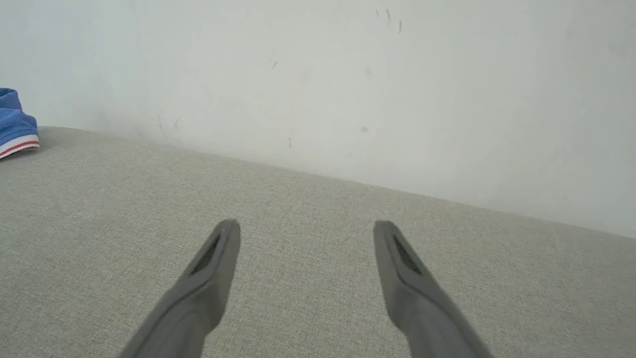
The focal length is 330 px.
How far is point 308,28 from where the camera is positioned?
1.625 feet

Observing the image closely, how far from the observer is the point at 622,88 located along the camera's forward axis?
0.42 meters

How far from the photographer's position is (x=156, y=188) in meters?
0.40

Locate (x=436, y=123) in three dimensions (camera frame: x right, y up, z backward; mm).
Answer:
(175, 81, -504)

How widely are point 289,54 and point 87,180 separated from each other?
0.33m

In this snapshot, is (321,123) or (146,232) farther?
(321,123)

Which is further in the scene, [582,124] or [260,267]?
[582,124]

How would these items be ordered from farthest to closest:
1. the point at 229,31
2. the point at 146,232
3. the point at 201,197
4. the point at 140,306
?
the point at 229,31 → the point at 201,197 → the point at 146,232 → the point at 140,306

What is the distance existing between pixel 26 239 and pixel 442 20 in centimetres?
52.9

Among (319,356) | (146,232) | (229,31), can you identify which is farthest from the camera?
(229,31)

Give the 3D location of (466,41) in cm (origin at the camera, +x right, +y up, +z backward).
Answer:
(19.1, 17.6, -44.7)

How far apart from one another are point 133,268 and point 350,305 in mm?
191

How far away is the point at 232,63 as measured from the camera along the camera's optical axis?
0.55 metres

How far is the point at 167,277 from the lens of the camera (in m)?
0.28

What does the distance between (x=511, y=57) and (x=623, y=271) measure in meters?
0.28

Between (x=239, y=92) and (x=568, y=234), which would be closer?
(x=568, y=234)

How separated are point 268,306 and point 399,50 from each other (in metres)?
0.38

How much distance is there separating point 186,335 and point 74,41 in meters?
0.75

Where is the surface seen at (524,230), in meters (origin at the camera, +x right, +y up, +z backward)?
(0.246, -0.061, -0.392)

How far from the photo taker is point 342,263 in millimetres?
306

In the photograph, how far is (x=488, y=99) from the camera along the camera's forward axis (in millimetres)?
469

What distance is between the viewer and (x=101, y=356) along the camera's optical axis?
214 mm

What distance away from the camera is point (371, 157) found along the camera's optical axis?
21.95 inches
